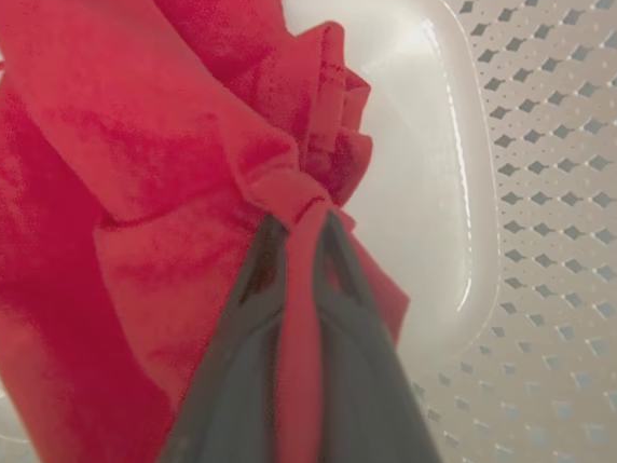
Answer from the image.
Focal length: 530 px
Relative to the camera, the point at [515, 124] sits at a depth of 0.226m.
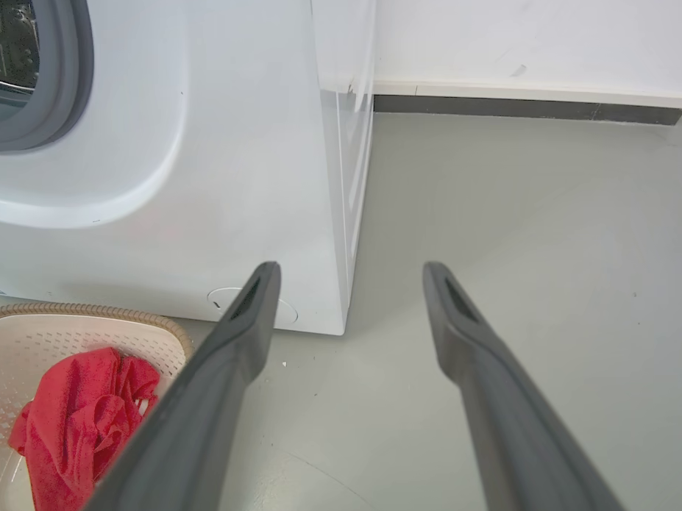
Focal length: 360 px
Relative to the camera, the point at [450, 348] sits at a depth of 0.088m.
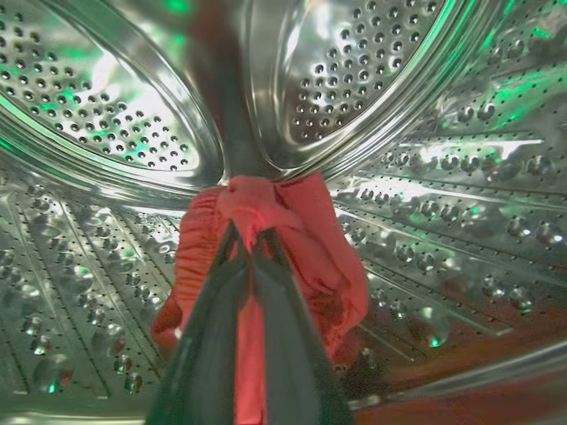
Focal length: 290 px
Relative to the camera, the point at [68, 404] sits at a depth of 0.149m.
